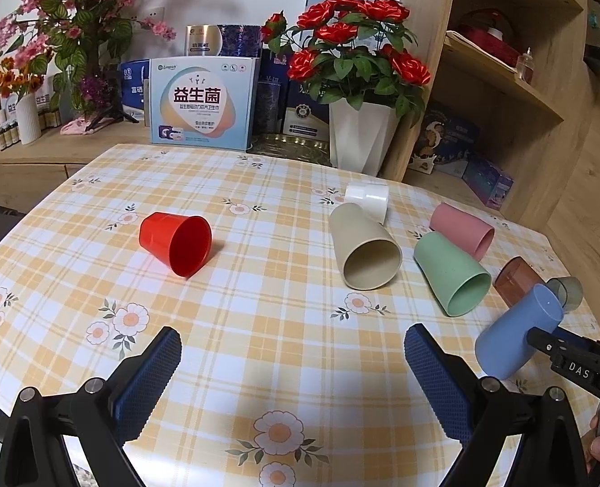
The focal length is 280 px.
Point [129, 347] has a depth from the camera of 20.2 cm.
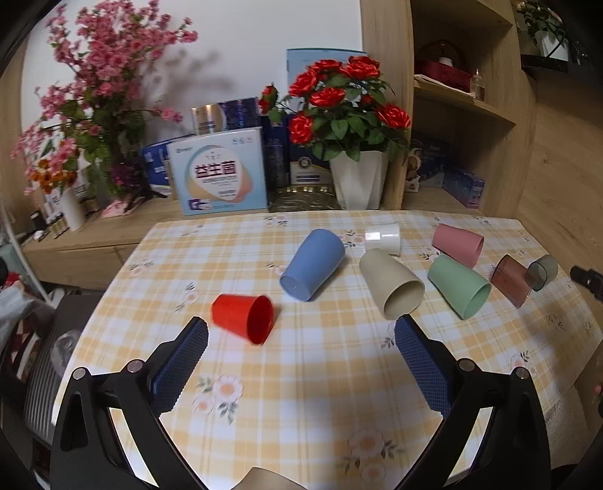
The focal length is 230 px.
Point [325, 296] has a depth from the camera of 35.3 cm.
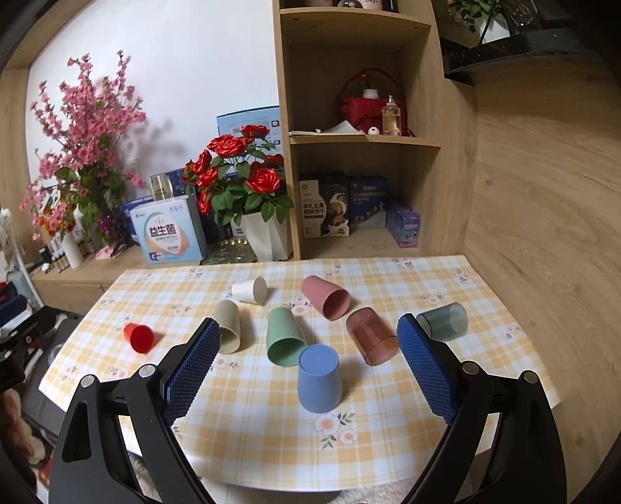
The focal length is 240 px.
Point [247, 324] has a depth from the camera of 49.1 cm.
